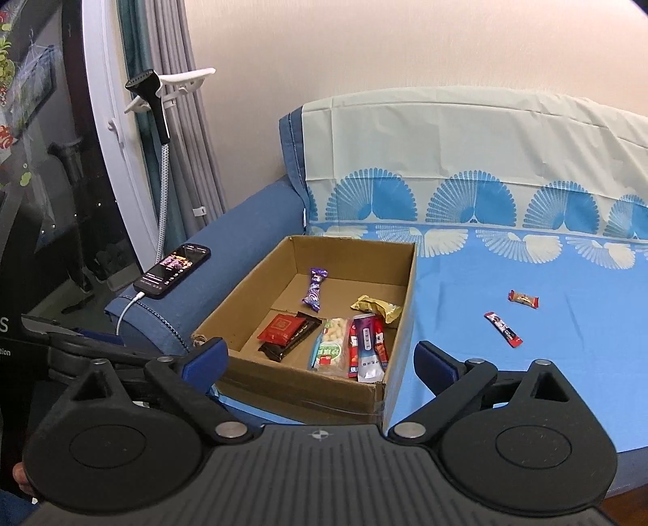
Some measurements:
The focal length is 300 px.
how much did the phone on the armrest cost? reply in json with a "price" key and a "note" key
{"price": null, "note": "can't tell what the phone cost from a photo"}
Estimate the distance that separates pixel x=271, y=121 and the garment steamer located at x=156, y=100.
44.3 centimetres.
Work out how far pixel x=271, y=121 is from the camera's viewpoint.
102.8 centimetres.
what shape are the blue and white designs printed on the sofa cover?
like fans or scallop shells
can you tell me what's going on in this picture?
a black gripper is in front of a blue sofa with a patterned cover, where an open cardboard box holds some wrapped snacks, with two more loose on the cover and a phone on the armrest.
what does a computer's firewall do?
blocks unwanted network traffic
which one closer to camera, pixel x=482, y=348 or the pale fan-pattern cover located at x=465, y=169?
Pixel x=482, y=348.
